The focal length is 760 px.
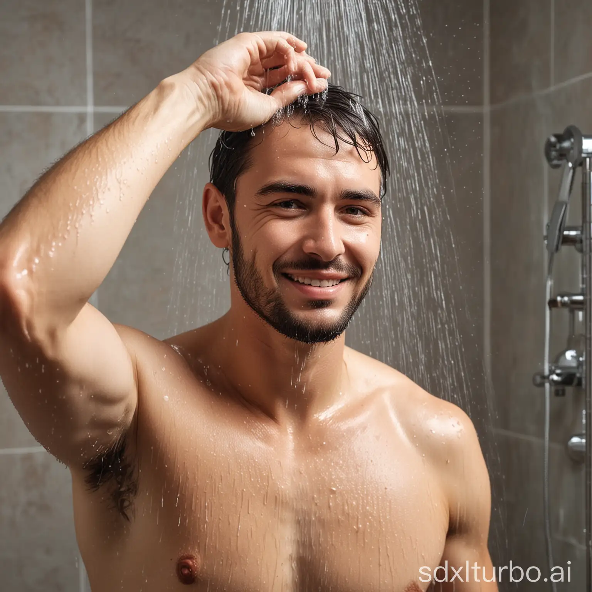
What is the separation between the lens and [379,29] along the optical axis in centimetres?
188

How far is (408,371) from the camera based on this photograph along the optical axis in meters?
1.88

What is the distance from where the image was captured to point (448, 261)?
1.84 metres

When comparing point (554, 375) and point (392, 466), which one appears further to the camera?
point (554, 375)

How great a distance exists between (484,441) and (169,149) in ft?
4.29

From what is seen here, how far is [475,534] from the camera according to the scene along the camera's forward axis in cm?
108

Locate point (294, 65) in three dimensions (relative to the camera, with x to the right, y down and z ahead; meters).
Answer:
(0.00, -0.28, 0.92)

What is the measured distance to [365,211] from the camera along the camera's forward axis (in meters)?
0.98

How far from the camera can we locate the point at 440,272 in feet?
6.06

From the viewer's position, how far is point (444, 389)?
75.6 inches

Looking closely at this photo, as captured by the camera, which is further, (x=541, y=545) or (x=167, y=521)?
(x=541, y=545)

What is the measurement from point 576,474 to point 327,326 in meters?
0.83

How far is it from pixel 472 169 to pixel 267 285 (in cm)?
101

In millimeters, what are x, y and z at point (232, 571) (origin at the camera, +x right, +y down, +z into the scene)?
(-77, 334, 926)

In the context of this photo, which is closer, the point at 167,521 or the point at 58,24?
the point at 167,521

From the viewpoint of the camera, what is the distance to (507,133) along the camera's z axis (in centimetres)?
175

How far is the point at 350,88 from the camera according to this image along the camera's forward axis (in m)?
1.80

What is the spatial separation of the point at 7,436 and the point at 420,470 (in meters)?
1.06

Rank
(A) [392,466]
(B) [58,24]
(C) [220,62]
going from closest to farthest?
(C) [220,62]
(A) [392,466]
(B) [58,24]

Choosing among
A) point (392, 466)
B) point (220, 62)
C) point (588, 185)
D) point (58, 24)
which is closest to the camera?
point (220, 62)

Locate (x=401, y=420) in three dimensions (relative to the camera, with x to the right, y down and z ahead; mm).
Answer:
(150, 176, 1082)

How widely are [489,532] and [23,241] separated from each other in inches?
58.7

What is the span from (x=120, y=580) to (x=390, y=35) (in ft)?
4.88
